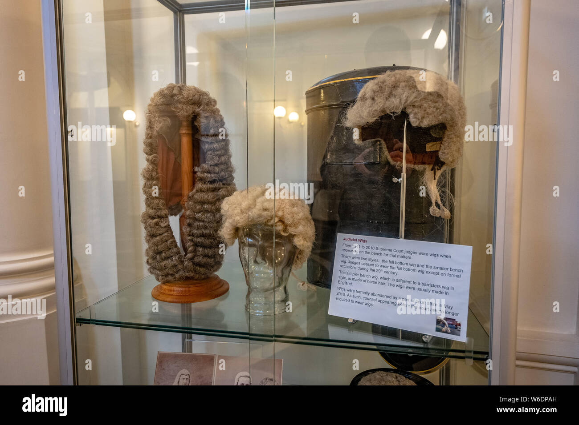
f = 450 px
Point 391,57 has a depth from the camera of 111 centimeters.
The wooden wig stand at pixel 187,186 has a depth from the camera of 114 centimeters.
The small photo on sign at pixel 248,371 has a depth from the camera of 111 centimeters.
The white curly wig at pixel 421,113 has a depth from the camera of 92 centimeters.
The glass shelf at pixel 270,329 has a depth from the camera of 106 centimeters.
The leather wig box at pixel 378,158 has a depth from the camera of 101 centimeters.
